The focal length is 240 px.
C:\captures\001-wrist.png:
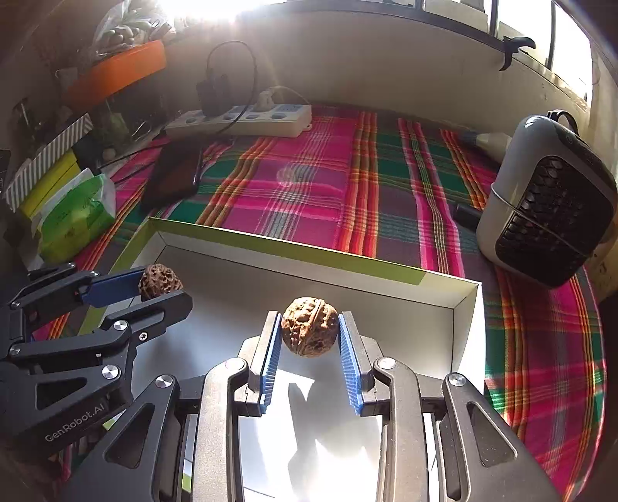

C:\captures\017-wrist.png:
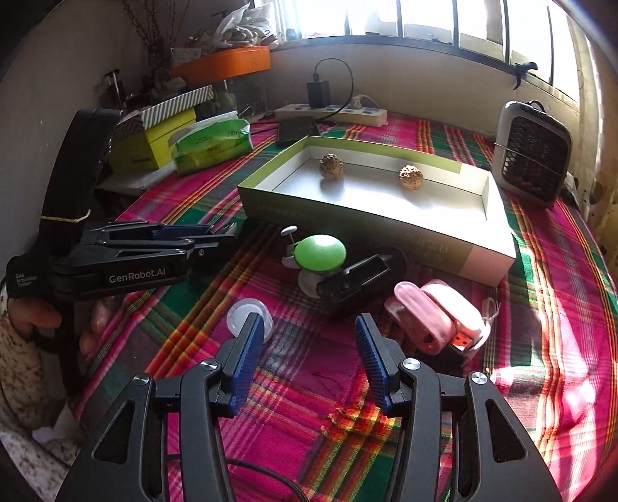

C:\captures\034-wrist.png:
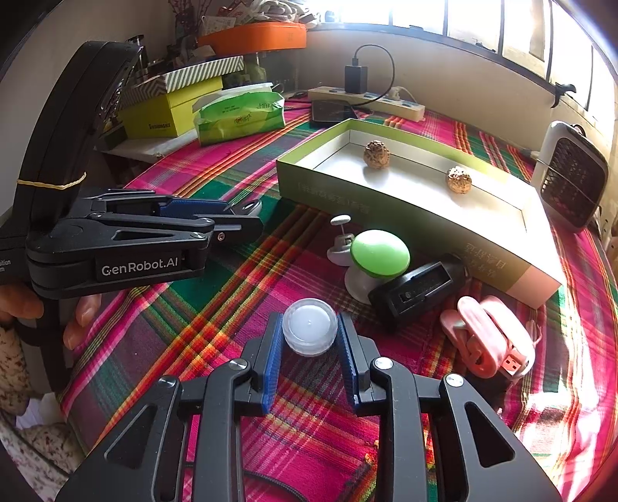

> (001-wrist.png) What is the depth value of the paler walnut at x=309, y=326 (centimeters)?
10.6
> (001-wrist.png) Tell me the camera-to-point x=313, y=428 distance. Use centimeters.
10.6
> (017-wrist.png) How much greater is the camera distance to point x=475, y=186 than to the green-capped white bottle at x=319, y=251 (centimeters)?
7.2
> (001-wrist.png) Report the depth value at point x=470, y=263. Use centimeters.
16.3
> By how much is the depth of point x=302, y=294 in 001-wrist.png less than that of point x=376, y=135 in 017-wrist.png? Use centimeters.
21.3
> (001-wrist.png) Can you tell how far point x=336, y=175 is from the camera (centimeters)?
23.2
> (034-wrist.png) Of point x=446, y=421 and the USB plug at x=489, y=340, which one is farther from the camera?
USB plug at x=489, y=340
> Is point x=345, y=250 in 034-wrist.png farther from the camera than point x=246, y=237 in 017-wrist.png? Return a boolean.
false
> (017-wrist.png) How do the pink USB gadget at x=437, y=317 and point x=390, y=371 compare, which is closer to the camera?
point x=390, y=371
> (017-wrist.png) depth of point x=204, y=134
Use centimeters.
33.1
